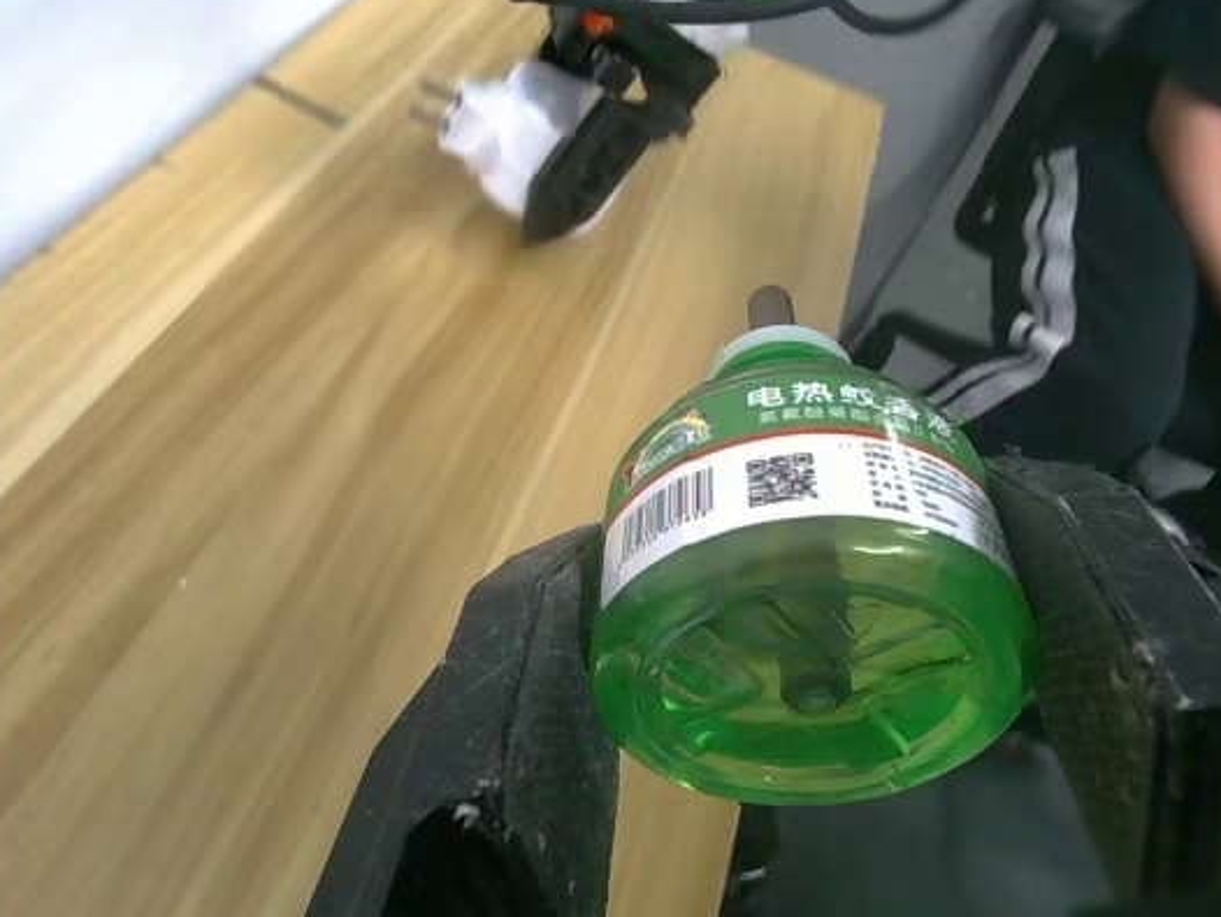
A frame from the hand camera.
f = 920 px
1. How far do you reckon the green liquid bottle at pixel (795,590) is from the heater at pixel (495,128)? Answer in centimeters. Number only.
28.7
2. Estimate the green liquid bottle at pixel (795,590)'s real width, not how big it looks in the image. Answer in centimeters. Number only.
4.0
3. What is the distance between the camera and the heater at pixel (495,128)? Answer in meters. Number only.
0.319
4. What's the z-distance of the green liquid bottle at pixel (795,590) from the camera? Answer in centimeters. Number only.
7.9
